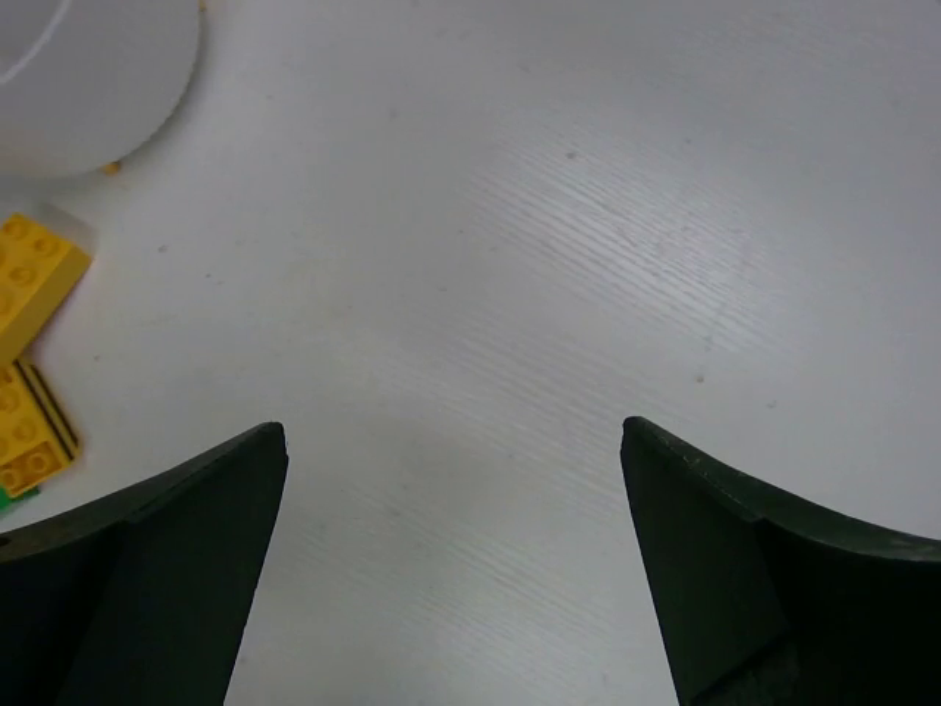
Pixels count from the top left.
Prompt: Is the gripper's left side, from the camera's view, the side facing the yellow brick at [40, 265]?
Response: yes

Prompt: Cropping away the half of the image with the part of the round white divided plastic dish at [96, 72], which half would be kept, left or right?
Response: right

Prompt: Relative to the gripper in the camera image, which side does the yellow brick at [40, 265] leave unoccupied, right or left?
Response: right

